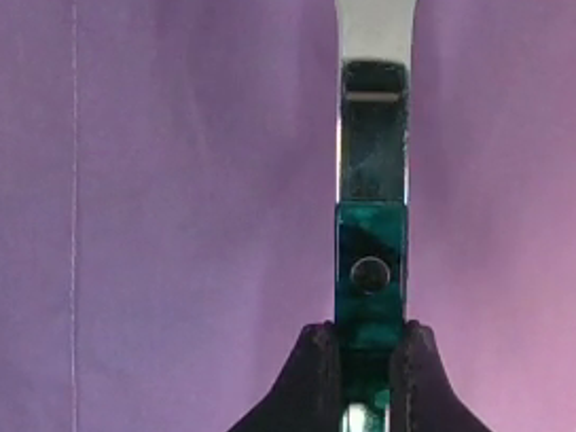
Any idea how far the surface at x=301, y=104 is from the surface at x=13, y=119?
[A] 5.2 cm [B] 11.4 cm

[A] 5.2 cm

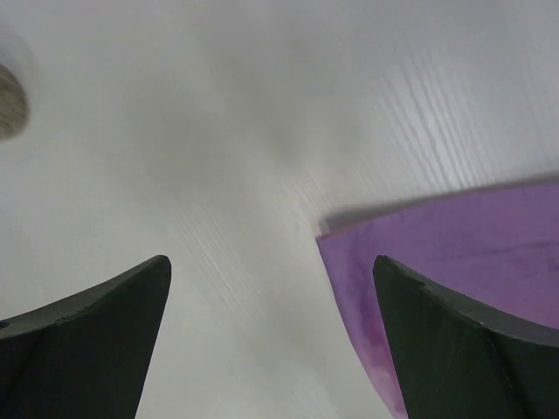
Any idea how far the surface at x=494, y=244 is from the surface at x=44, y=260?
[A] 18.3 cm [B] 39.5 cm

[B] 39.5 cm

